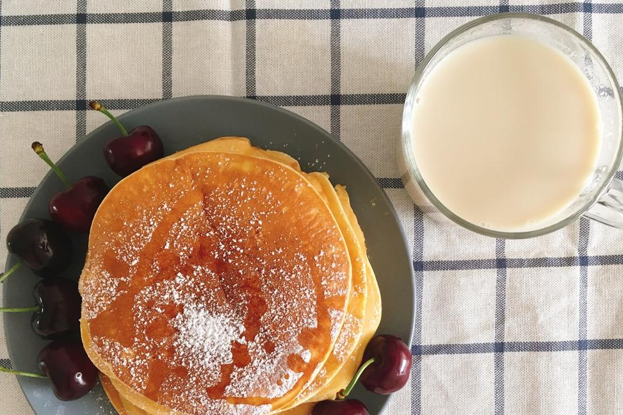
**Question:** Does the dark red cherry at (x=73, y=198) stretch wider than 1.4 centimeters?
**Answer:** Yes.

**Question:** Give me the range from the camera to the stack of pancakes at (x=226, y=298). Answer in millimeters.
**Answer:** About 444 millimeters.

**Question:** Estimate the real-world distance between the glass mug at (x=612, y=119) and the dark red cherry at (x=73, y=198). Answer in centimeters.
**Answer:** About 25.8 centimeters.

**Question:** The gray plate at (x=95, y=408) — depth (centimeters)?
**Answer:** About 47.3 centimeters.

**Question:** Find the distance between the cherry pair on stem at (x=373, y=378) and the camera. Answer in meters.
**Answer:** About 0.458 meters.

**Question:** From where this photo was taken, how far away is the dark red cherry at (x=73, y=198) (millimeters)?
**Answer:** About 454 millimeters.

